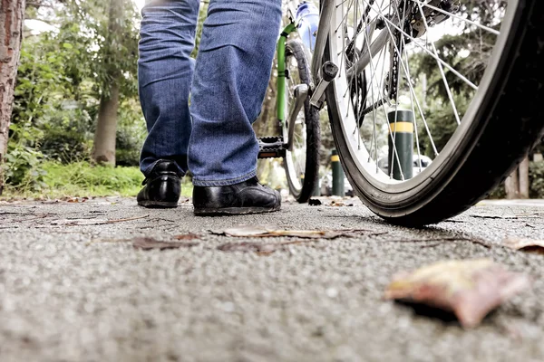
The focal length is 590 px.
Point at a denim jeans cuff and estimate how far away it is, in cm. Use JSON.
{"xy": [224, 182], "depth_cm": 158.6}
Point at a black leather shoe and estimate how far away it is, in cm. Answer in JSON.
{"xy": [236, 199], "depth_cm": 160.0}
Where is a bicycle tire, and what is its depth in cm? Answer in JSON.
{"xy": [311, 132], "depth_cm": 224.2}
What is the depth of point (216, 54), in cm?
155.1
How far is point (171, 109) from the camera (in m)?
1.92
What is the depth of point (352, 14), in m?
1.77
